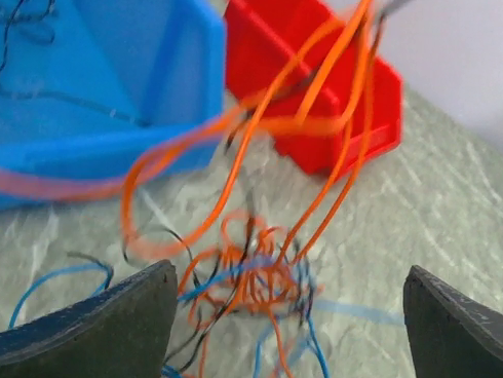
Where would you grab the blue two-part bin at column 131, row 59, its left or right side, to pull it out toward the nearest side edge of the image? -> left
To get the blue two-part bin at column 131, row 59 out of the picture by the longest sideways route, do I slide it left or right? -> right
